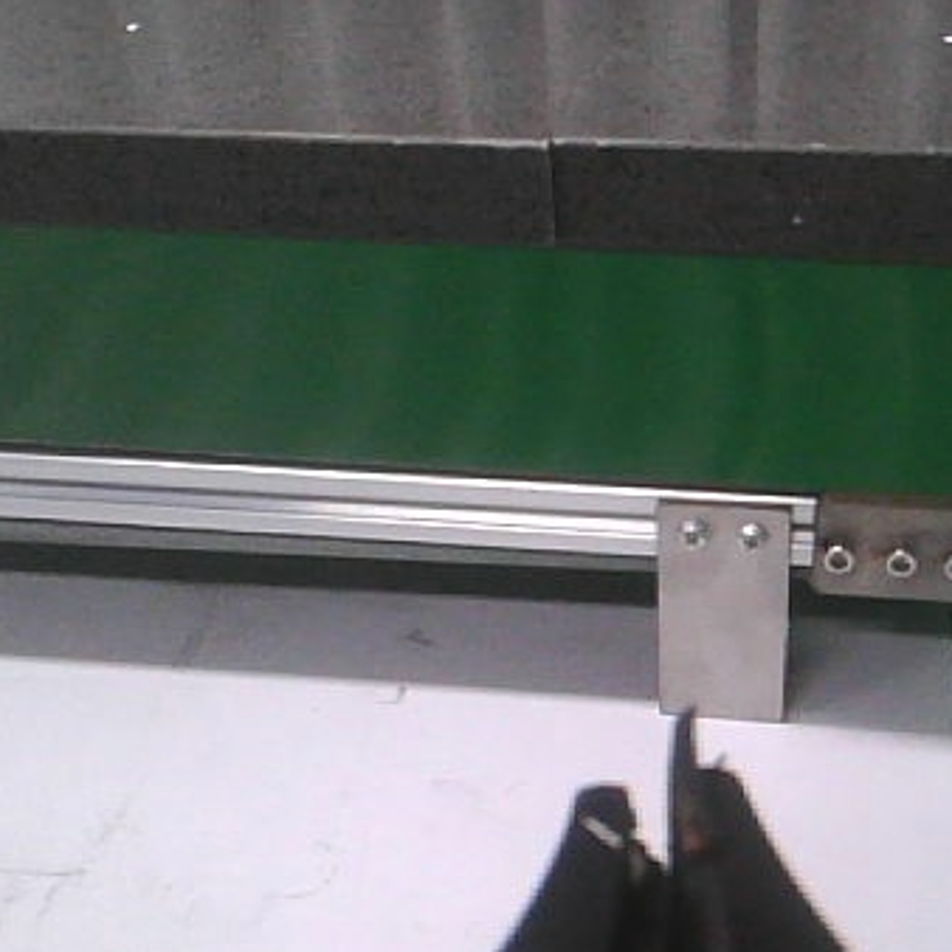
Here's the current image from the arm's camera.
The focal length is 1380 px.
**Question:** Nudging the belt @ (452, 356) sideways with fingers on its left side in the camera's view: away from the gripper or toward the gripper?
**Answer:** toward the gripper

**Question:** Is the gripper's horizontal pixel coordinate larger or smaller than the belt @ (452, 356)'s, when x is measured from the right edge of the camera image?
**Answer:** smaller

